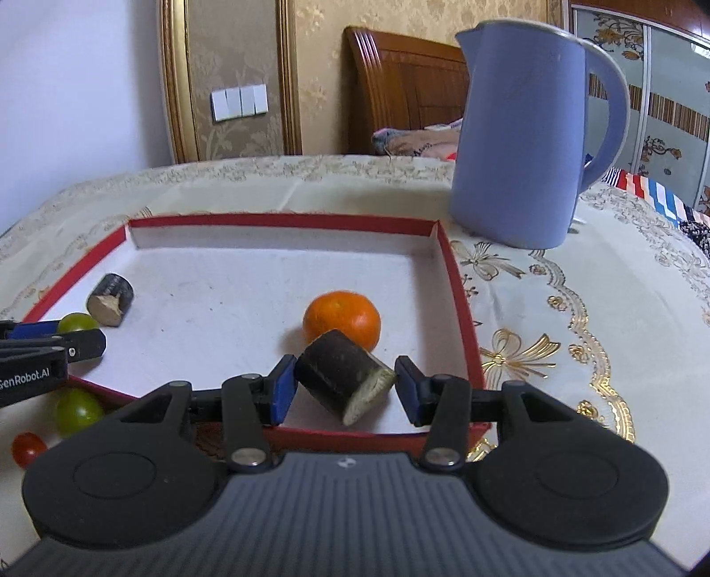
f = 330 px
- Give a pixel on the loose green fruit, and its distance along the optical axis in meters.
- (x=78, y=411), 0.123 metres
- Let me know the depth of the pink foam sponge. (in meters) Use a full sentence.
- I can't answer that: there isn't a pink foam sponge in the photo.
- Report the depth value at the spot at (x=397, y=144). (in meters) Tell me briefly.
- The spot at (x=397, y=144) sits about 0.983 metres away.
- Who's farther from the camera here, the spot at (x=597, y=137) or the blue jug? Tell me briefly.
- The spot at (x=597, y=137), by depth.
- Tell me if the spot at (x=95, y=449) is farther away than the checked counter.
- This photo doesn't show any checked counter.
- I'd like to know which is nearer the camera: the orange or the spot at (x=427, y=37). Tell me briefly.
- That would be the orange.
